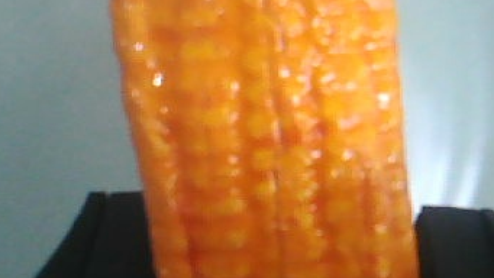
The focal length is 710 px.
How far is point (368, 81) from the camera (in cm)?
8.9
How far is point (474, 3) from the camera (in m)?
0.150
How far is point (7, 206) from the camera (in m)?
0.142
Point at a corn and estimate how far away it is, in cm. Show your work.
Location: (254, 3)
Endpoints: (132, 132), (400, 108)
Size in pixels = sqrt((400 - 132)^2 + (132 - 108)^2) = 269 px
Physical size ≈ 3.4 cm
Depth = focal length * physical size / size in pixels = 710 * 3.4 / 269 = 9.0 cm
